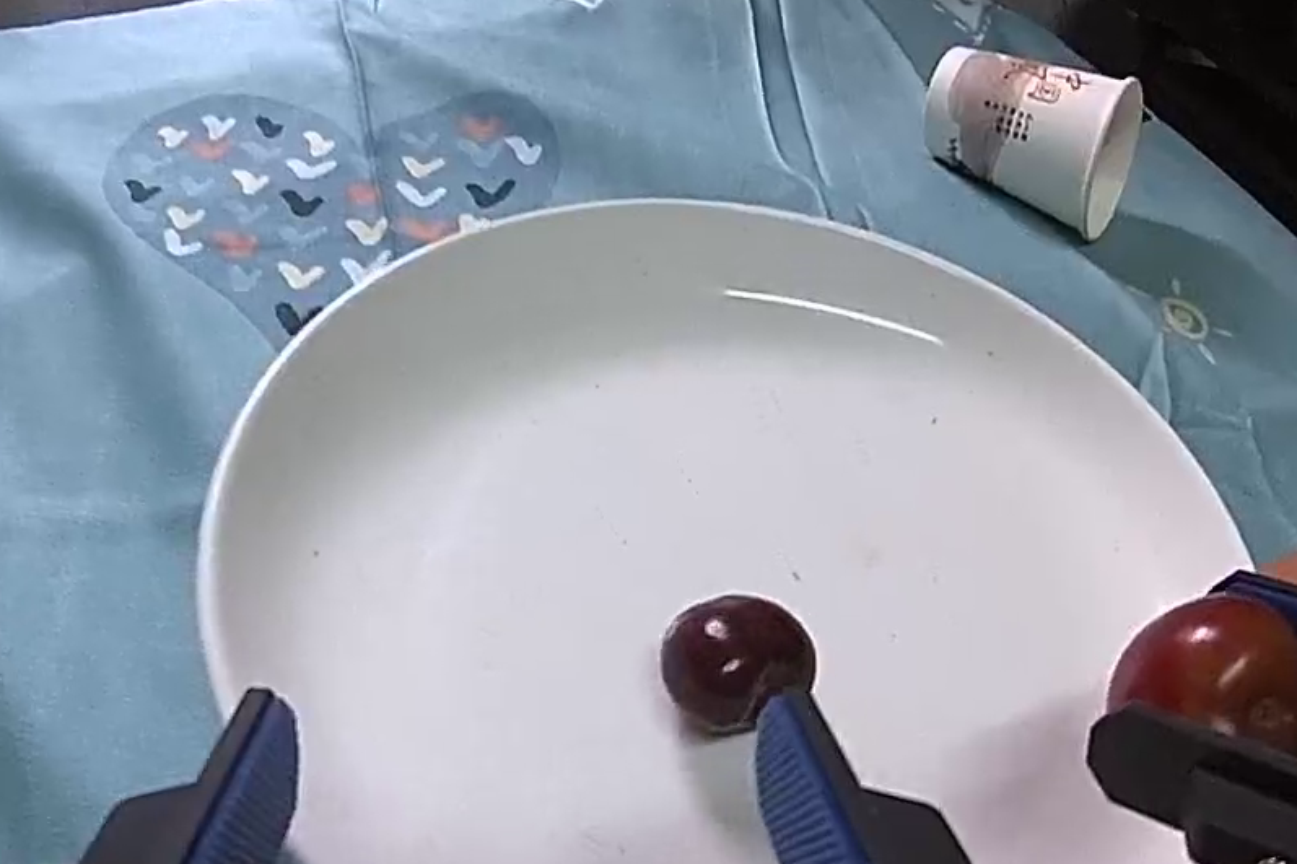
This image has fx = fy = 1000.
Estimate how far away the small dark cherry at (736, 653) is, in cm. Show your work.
Actual size ≈ 3.0 cm
Endpoints: (669, 697), (793, 618)
Size in pixels = √((793 − 669)² + (697 − 618)²) = 147 px
Depth = focal length × actual size / size in pixels = 1000 × 3.0 / 147 = 20.4 cm
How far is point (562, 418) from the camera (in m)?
0.270
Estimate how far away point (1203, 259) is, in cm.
35.2
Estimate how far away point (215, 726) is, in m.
0.202
